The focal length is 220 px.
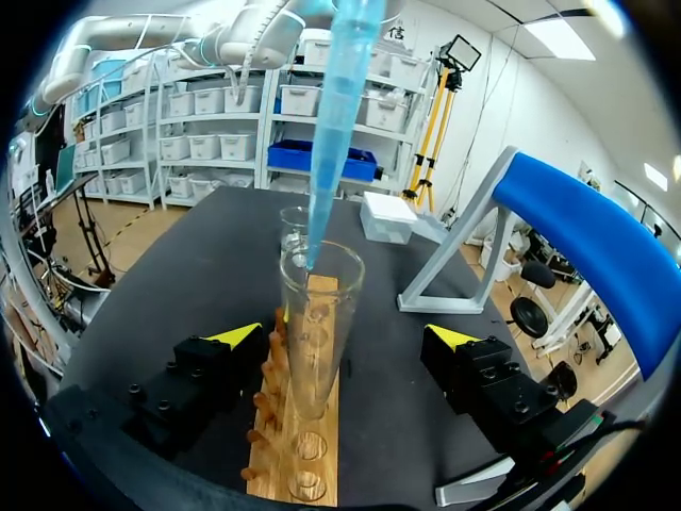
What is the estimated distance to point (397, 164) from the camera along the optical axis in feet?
6.665

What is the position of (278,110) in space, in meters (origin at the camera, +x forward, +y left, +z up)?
(1.469, 0.525, 1.091)

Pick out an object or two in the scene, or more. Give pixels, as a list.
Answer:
- glass test tube (315, 330)

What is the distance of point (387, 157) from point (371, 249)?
1.936 m

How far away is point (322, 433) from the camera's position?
4.14 inches

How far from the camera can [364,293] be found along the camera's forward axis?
0.346m

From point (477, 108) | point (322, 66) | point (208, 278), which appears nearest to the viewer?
point (208, 278)

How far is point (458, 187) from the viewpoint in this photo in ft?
7.401

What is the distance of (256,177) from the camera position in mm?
1699

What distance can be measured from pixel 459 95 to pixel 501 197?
7.775 ft

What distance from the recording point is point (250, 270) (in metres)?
0.338

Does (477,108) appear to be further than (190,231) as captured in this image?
Yes

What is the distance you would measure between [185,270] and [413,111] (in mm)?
2079

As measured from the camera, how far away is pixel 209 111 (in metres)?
1.388

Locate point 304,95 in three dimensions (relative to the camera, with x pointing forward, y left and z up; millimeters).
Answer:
(1304, 284, 1087)

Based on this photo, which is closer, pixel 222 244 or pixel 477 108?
pixel 222 244

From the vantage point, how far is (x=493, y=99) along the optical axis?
1.674 metres

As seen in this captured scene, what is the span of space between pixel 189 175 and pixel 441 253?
2352 millimetres
